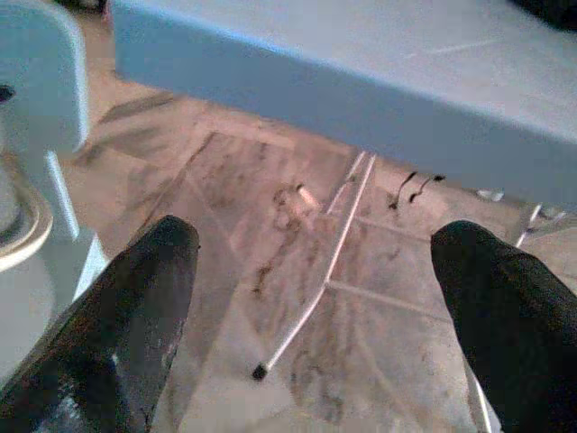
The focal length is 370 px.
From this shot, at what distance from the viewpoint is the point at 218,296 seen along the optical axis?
92.0 centimetres

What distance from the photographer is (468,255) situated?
84 millimetres

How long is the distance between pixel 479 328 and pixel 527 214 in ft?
2.571

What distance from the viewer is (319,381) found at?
82.9cm

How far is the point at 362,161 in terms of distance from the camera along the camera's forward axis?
0.720 metres

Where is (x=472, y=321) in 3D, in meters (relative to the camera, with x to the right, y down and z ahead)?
(0.041, 0.024, 0.082)

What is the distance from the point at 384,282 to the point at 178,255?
100.0 centimetres

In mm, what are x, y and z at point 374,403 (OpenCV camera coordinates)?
(193, 429, 817)

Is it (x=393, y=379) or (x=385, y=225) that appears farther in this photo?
(x=385, y=225)

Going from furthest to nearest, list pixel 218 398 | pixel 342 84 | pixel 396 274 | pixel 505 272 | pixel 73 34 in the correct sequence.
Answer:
pixel 396 274, pixel 218 398, pixel 73 34, pixel 342 84, pixel 505 272

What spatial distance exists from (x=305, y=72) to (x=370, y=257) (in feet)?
3.127

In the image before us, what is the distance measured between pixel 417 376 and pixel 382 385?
0.094 m

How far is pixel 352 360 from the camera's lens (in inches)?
34.22

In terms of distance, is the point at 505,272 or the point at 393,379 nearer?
the point at 505,272

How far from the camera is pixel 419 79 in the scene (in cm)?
17.0

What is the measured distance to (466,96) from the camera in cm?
16.8

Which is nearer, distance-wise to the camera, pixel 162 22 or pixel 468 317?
pixel 468 317

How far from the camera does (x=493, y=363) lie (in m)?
0.074

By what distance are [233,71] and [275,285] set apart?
0.829 metres

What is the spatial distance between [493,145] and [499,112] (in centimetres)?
1.6

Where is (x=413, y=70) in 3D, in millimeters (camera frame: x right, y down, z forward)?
(60, -68, 174)

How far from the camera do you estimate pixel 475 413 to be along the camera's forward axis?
82.1 centimetres

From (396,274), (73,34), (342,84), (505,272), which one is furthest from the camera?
(396,274)
